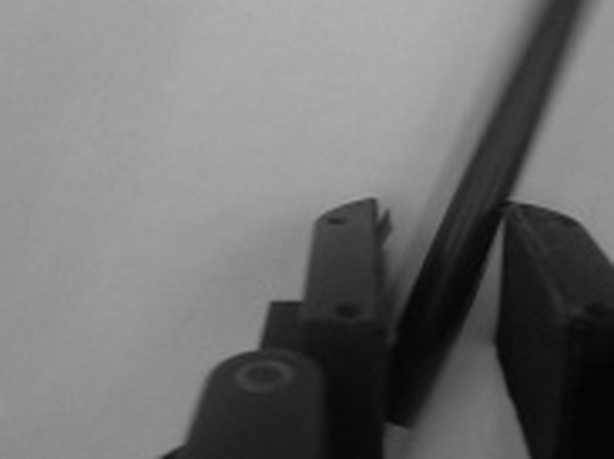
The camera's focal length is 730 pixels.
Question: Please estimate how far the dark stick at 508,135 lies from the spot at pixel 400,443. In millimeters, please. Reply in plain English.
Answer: The Euclidean distance from the dark stick at 508,135 to the spot at pixel 400,443 measures 49mm.

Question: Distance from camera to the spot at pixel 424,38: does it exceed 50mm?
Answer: Yes

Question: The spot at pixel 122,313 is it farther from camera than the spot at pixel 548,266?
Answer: Yes

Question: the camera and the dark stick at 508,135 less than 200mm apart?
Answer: Yes

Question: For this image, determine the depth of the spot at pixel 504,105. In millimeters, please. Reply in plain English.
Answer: The range from the camera to the spot at pixel 504,105 is 109mm.

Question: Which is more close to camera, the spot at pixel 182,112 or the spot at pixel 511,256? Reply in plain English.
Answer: Of the spot at pixel 182,112 and the spot at pixel 511,256, nearest the camera position is the spot at pixel 511,256.

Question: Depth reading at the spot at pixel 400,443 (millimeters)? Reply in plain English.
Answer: In this image, the depth of the spot at pixel 400,443 is roughly 108mm.

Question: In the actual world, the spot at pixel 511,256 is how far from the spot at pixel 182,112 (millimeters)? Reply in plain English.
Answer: The direct distance between the spot at pixel 511,256 and the spot at pixel 182,112 works out to 54mm.

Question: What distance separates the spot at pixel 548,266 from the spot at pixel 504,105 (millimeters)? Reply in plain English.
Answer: Measured in 3D, the distance from the spot at pixel 548,266 to the spot at pixel 504,105 is 37mm.

